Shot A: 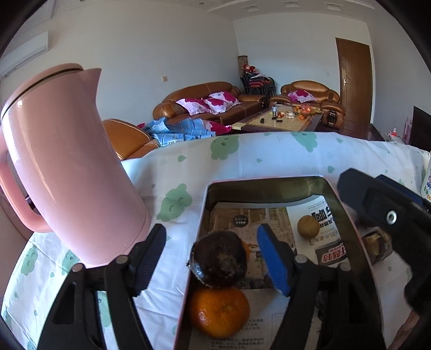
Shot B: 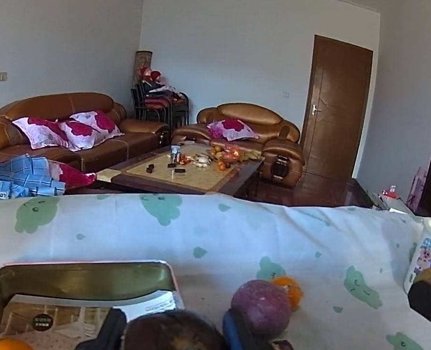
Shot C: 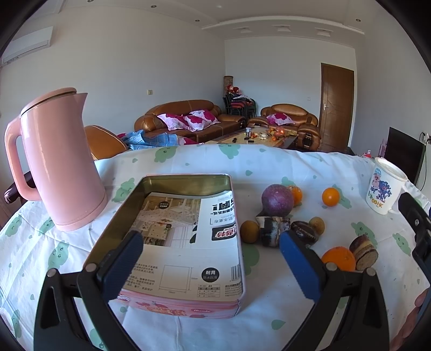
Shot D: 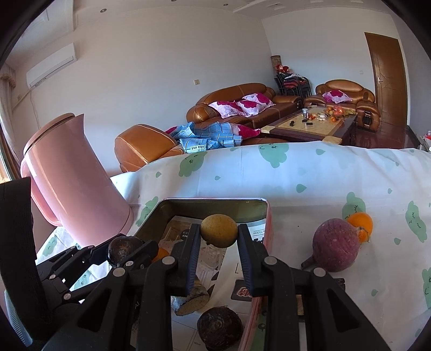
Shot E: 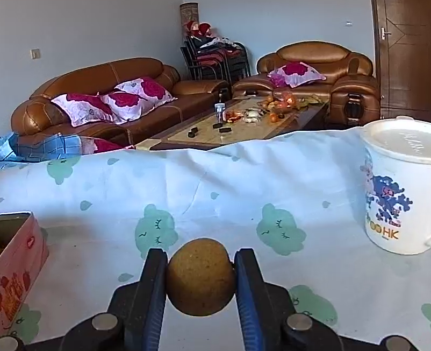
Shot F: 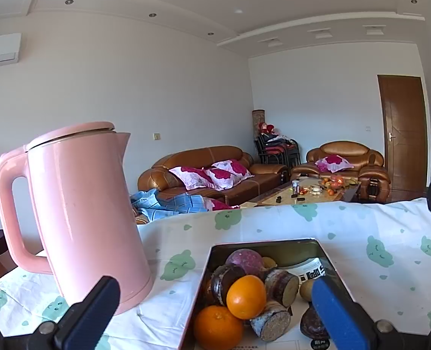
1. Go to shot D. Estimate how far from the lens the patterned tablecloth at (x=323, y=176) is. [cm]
Around 18.6 cm.
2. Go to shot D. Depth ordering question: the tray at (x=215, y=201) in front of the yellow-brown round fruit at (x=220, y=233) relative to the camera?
No.
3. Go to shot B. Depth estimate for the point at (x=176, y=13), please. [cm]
Around 412.3 cm.
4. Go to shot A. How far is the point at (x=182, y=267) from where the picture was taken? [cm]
Around 15.9 cm.
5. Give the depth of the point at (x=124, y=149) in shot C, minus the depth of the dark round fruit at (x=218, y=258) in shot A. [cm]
95.0 cm.
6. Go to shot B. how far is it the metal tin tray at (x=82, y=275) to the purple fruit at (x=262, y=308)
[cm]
Around 14.9 cm.
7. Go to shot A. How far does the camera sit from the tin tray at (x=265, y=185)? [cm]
Around 19.4 cm.
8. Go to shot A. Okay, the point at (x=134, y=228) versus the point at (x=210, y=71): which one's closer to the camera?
The point at (x=134, y=228).
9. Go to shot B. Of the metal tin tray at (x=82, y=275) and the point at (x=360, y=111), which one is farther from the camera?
The point at (x=360, y=111).
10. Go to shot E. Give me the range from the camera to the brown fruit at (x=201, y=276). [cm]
Around 10.5 cm.
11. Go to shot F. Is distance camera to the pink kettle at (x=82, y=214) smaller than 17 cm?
No.
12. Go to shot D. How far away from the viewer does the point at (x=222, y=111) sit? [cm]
Around 214.3 cm.
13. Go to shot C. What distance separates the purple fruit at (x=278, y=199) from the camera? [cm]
Around 21.4 cm.
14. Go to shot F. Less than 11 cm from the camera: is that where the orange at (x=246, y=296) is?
No.
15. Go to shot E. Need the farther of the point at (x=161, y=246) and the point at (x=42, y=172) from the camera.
The point at (x=42, y=172).
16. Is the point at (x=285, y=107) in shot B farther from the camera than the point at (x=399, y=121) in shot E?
Yes.
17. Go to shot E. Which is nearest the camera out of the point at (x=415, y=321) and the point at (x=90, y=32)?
The point at (x=415, y=321).
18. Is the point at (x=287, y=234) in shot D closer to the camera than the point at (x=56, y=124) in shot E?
Yes.
